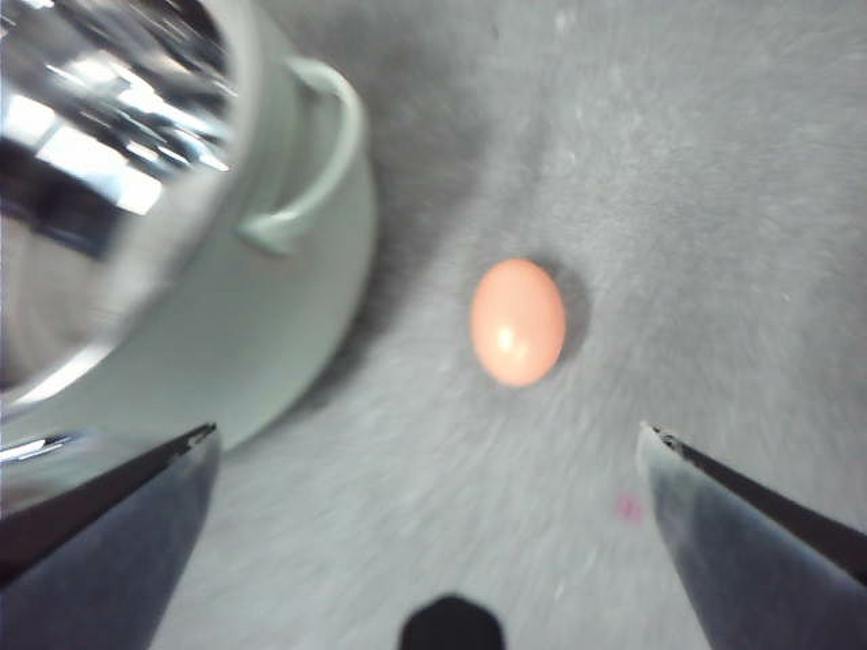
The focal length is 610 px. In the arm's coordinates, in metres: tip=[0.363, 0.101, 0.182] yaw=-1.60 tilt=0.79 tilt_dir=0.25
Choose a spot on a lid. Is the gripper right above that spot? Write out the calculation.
Lid: at (118, 94)
Spot straight below the gripper: (534, 506)
Error right in the image: about -0.196 m
Error up in the image: about 0.201 m
Image right, in the arm's axes = (cos(yaw), sin(yaw)) = (cos(-1.60), sin(-1.60)) = (-0.029, -1.000)
Image up, in the arm's axes = (-sin(yaw), cos(yaw)) = (1.000, -0.029)
Move = error right * image right + error up * image up = -0.196 * (-0.029, -1.000) + 0.201 * (1.000, -0.029) = (0.207, 0.190) m
Target = tip + move = (0.363, 0.101) + (0.207, 0.190) = (0.570, 0.291) m
Length of the move = sqrt(0.207^2 + 0.190^2) = 0.281 m
Lined up (within 0.02 m)? 0.281 >= 0.02, so no
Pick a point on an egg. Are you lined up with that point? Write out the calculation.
Egg: at (519, 312)
Spot straight below the gripper: (534, 506)
Error right in the image: about 0.002 m
Error up in the image: about 0.079 m
Image right, in the arm's axes = (cos(yaw), sin(yaw)) = (cos(-1.60), sin(-1.60)) = (-0.029, -1.000)
Image up, in the arm's axes = (-sin(yaw), cos(yaw)) = (1.000, -0.029)
Move = error right * image right + error up * image up = 0.002 * (-0.029, -1.000) + 0.079 * (1.000, -0.029) = (0.079, -0.004) m
Target = tip + move = (0.363, 0.101) + (0.079, -0.004) = (0.442, 0.097) m
Length of the move = sqrt(0.079^2 + (-0.004)^2) = 0.079 m
Lined up (within 0.02 m)? 0.079 >= 0.02, so no
